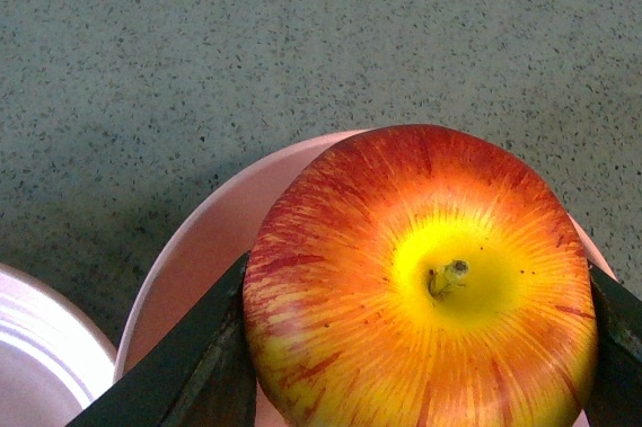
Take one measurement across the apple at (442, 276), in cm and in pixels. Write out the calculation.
Physical span ~ 6.0 cm
Edges: (245, 276), (588, 276)
Span in pixels = 588 - 245 = 343 px
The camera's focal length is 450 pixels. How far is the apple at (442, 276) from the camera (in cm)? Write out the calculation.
Distance = focal length * physical span / span in pixels = 450 * 6.0 / 343 = 7.9 cm
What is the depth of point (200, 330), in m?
0.072
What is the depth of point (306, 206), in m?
0.077
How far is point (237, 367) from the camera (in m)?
0.077
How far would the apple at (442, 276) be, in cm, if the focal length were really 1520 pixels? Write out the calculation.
Distance = focal length * physical span / span in pixels = 1520 * 6.0 / 343 = 26.6 cm
